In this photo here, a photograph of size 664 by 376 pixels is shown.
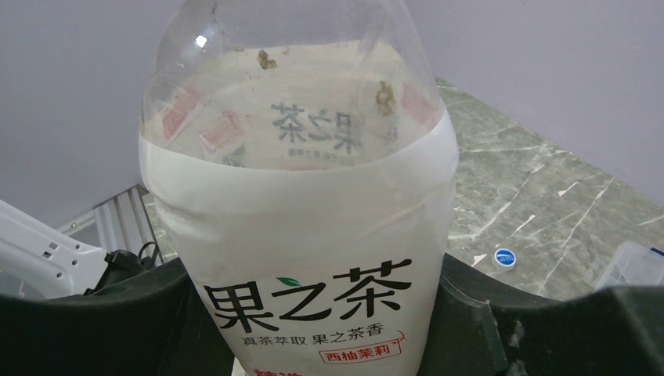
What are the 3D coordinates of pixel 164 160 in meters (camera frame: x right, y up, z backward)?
(-0.033, 0.005, -0.065)

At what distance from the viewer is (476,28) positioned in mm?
663

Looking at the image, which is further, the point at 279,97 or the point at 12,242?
the point at 12,242

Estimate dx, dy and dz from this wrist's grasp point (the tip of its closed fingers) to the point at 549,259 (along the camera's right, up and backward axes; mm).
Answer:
(318, -90, -349)

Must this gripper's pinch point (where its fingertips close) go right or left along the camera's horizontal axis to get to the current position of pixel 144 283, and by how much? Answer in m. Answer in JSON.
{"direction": "left", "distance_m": 0.040}

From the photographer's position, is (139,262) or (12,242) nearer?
(12,242)

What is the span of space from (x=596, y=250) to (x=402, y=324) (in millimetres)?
557

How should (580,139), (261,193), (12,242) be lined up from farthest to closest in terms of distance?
1. (580,139)
2. (12,242)
3. (261,193)

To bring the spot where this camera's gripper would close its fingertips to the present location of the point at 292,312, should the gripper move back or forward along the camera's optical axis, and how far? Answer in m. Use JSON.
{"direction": "back", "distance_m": 0.074}

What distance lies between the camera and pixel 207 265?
0.072m

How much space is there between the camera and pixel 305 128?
61mm

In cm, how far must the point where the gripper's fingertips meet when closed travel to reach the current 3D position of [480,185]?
51.7

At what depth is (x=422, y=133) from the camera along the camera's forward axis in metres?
0.065

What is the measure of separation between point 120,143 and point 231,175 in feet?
2.342

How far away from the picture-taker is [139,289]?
0.244 ft

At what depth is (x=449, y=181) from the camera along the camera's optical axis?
71 millimetres

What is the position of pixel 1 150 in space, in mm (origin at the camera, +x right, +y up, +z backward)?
(-547, 59, -548)

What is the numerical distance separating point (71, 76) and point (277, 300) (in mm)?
656

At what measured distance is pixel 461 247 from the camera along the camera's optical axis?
0.530 m

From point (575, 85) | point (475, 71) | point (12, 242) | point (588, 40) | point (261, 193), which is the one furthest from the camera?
point (475, 71)

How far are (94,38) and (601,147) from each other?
84.3 centimetres

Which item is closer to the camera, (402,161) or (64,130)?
(402,161)

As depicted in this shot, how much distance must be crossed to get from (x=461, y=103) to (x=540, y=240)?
347 millimetres

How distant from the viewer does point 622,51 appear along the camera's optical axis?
0.475 m

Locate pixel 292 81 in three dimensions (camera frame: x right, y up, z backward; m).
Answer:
(-0.008, 0.020, -0.063)

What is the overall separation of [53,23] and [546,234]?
2.634 feet

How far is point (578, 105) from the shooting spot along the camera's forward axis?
0.564 metres
